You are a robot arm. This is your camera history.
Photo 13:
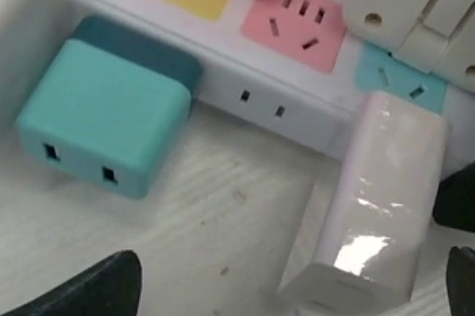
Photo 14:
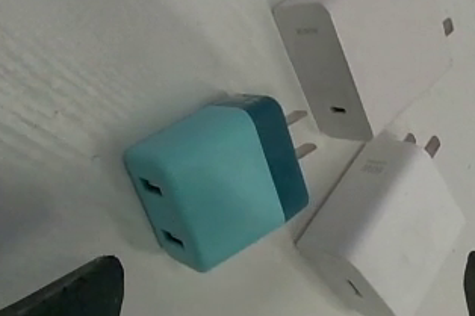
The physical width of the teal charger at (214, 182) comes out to 49 millimeters.
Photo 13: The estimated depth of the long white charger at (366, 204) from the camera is 171 millimeters.
